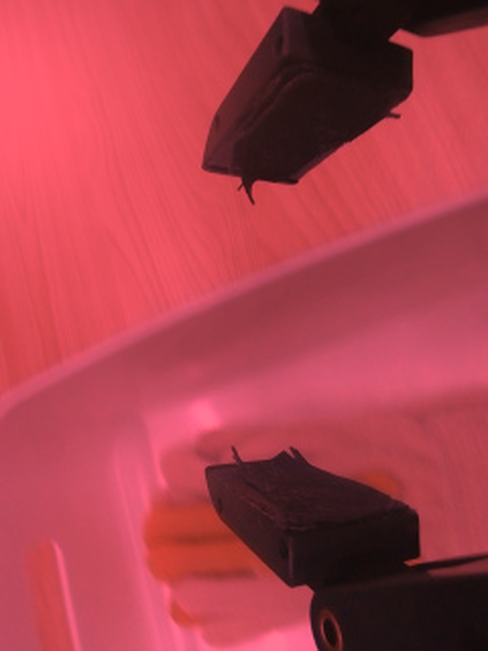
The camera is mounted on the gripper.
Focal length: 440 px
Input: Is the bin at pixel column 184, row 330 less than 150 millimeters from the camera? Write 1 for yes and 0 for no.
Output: 0
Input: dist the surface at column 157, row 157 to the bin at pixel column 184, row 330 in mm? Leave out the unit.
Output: 129
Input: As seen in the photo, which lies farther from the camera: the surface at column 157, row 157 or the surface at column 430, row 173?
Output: surface at column 157, row 157
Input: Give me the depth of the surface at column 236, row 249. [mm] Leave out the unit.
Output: 278
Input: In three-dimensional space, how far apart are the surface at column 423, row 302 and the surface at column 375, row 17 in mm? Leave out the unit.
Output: 182
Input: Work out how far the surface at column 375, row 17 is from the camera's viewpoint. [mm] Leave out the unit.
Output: 71
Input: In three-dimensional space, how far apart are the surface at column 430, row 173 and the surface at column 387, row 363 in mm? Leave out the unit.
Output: 108
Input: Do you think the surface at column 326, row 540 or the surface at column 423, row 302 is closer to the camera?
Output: surface at column 326, row 540
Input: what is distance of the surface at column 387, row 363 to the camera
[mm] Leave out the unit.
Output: 229
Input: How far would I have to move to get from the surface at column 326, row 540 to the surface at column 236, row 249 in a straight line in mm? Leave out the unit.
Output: 226
